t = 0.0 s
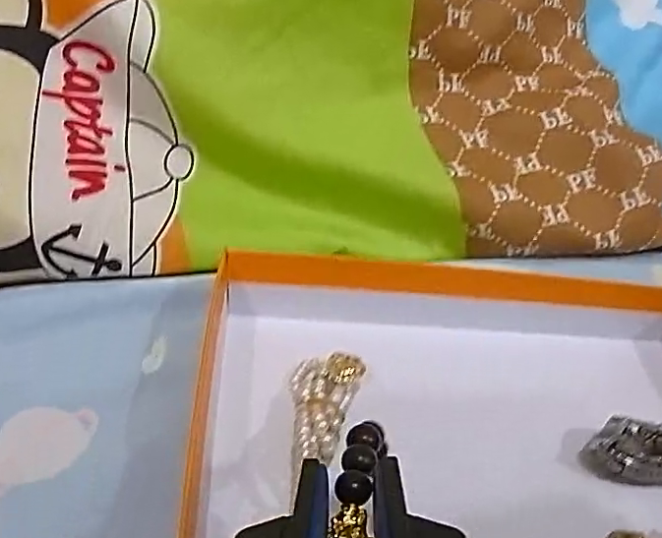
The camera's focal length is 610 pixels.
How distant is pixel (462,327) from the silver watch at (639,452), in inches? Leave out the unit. 3.5
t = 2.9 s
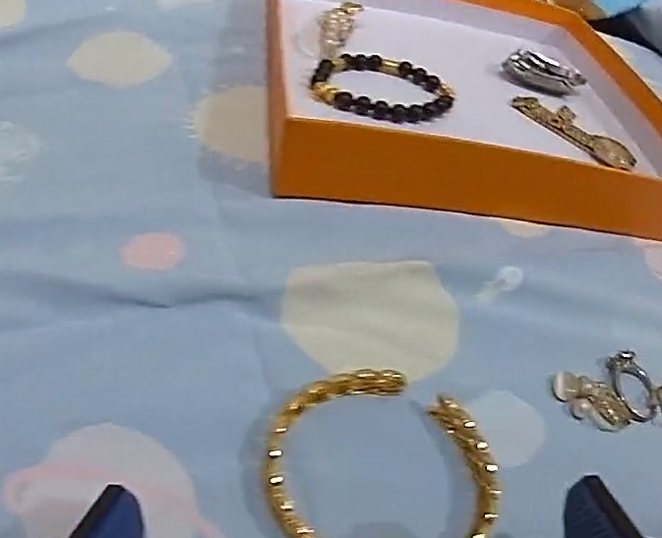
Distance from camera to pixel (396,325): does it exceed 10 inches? no
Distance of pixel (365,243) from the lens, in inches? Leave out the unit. 8.0
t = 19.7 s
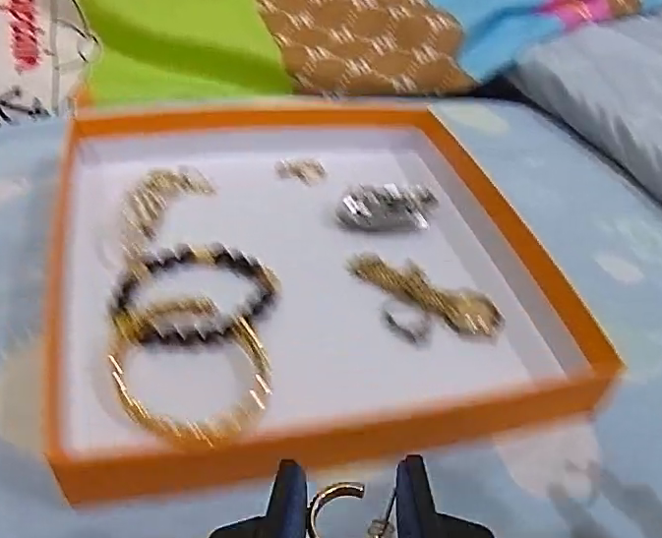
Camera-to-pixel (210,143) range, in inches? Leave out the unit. 13.0
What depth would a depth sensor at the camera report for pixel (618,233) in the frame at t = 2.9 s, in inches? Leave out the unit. 9.4
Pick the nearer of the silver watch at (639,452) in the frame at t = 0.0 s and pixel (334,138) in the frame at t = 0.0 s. silver watch at (639,452) in the frame at t = 0.0 s
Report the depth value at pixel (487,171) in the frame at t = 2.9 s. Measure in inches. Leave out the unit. 8.3
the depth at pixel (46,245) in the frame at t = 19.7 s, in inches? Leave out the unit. 10.3
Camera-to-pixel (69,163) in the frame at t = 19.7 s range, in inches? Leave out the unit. 10.8
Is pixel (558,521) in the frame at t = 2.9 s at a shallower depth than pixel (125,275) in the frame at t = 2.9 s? yes
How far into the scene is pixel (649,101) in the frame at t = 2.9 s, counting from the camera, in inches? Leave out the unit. 11.7
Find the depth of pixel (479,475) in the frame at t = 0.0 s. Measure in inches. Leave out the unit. 7.4
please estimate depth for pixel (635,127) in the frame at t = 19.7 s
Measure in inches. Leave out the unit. 15.5
